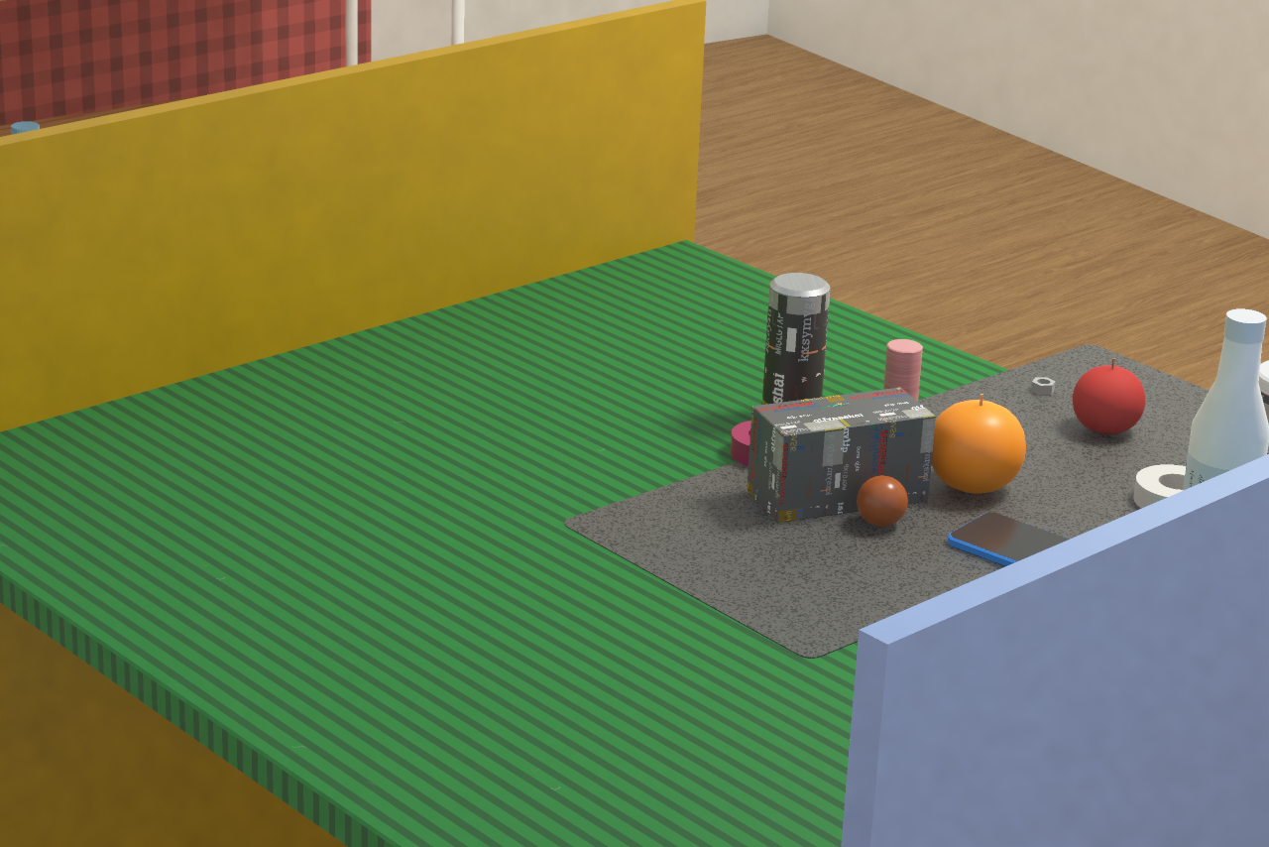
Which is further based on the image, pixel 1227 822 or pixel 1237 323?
pixel 1237 323

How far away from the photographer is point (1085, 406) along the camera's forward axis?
2.412 meters

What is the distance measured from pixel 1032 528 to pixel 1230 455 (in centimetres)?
20.2

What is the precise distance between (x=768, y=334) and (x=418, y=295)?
1.333 ft

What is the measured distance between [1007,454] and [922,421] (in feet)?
0.261

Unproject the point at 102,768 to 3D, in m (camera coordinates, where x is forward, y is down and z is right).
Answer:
(2.551, 0.323, -0.499)

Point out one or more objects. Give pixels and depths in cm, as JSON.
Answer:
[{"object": "ball", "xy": [881, 501], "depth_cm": 221.7}, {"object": "cylinder", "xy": [903, 366], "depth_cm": 243.0}]

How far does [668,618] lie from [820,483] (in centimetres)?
22.7

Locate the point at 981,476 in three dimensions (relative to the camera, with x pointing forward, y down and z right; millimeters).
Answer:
(2272, 44, 291)

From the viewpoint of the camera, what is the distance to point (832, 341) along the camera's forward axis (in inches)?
103.01

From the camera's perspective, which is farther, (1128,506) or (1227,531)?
(1128,506)

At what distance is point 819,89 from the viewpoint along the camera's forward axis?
591.6 centimetres

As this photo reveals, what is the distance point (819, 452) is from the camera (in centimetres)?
222.9

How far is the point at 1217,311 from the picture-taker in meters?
4.772

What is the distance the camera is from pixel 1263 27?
503.9 cm

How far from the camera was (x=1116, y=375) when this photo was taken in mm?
2410

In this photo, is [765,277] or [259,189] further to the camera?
[765,277]

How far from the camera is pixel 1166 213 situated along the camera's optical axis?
5247 mm
